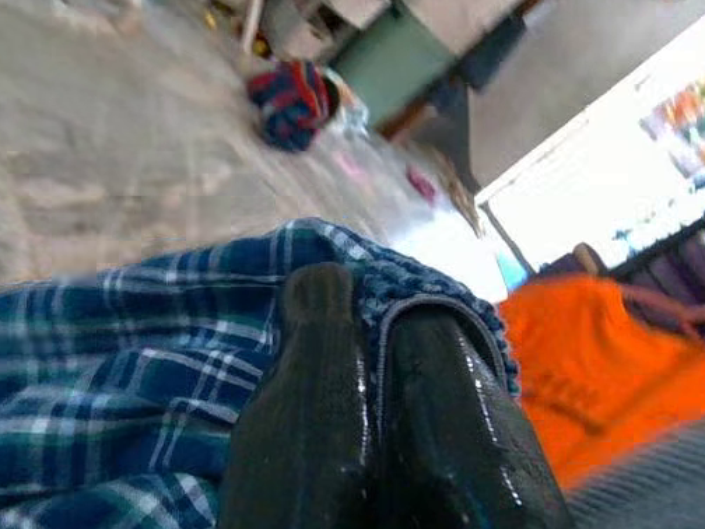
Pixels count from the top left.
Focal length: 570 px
Which one is more distant from the lens: the spot at pixel <413, 295> or the spot at pixel <25, 272>?
a) the spot at pixel <413, 295> b) the spot at pixel <25, 272>
b
Please tell me the depth of the spot at pixel <595, 307> as seen from the camera.
a) 0.621m b) 1.283m
a
What distance is the spot at pixel <58, 237> from the camera at?
a) 1.002m b) 0.504m
a
Report the depth value at the spot at pixel <193, 314>.
a) 0.784m b) 0.424m c) 0.230m d) 0.124m
d
Check: the spot at pixel <620, 407> nearer than 0.3m to camera?
a) No b) Yes
a
Compute the depth of the spot at pixel <586, 302> in camera coordinates.
a) 1.687m b) 1.022m c) 0.618m d) 2.787m
c
Distance of the spot at pixel <58, 237> relative to the spot at pixel <193, 314>?
a) 0.473m b) 1.011m
b
